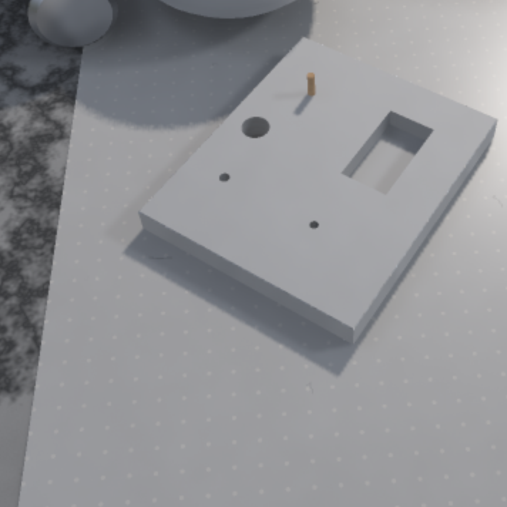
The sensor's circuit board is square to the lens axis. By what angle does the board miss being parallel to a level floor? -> ~34 deg
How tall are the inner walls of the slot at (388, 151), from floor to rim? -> ~1.1 centimeters
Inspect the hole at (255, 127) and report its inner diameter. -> ~1.6 centimeters
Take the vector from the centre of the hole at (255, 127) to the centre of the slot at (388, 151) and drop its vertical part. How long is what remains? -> ~7.5 centimeters
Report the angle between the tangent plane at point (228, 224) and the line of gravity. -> ~90 deg
